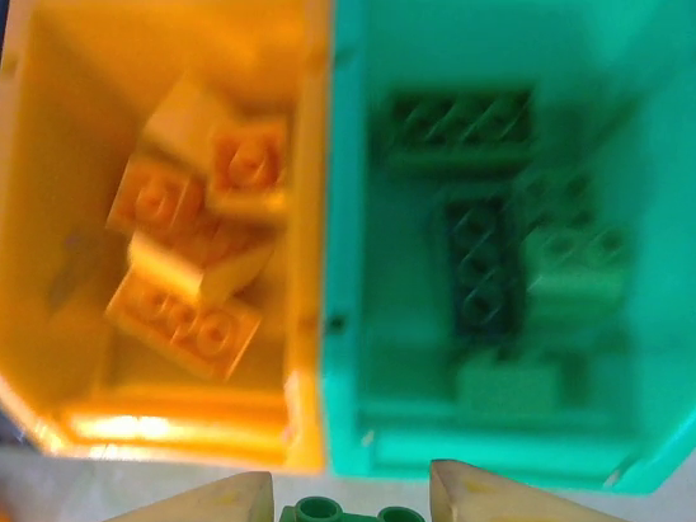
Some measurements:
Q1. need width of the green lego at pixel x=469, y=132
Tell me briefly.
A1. Probably around 3.4cm.

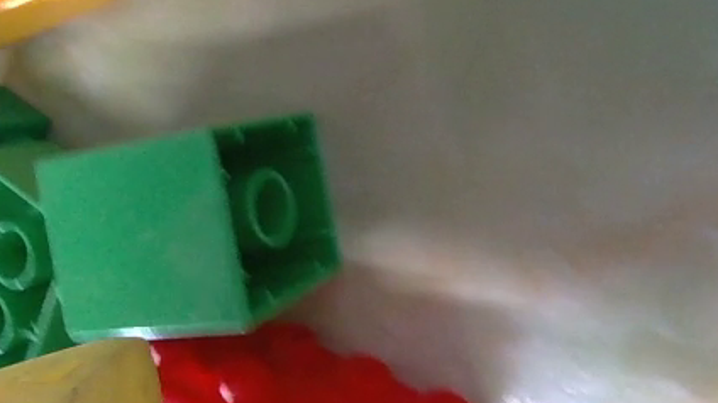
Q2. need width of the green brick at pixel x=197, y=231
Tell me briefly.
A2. Probably around 3.2cm.

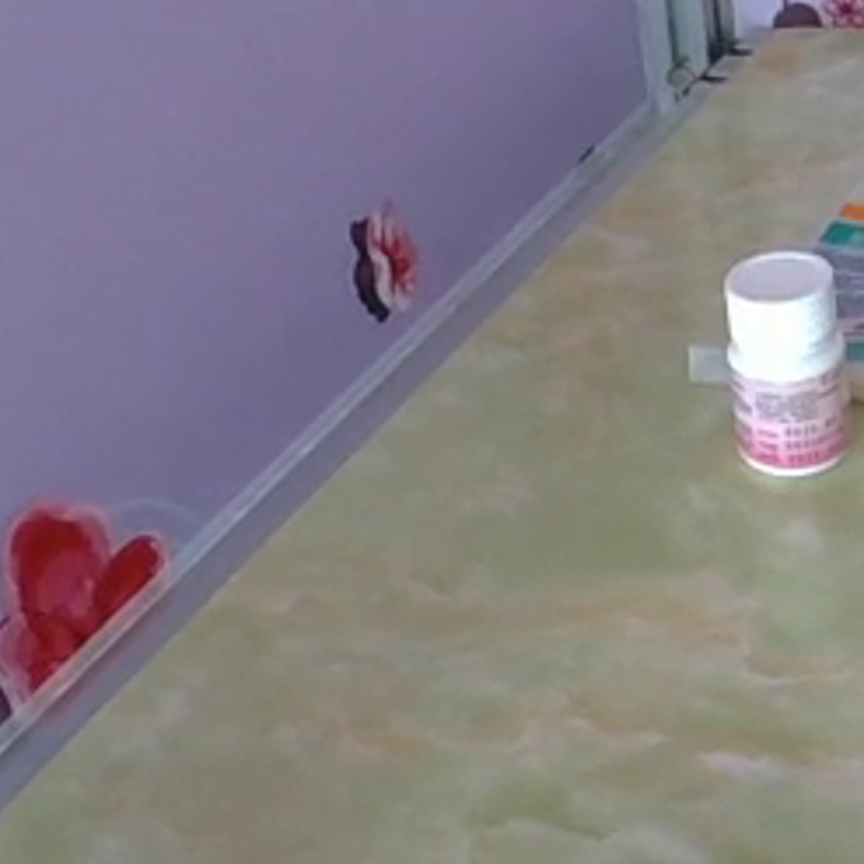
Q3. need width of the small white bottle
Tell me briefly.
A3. Probably around 2.6cm.

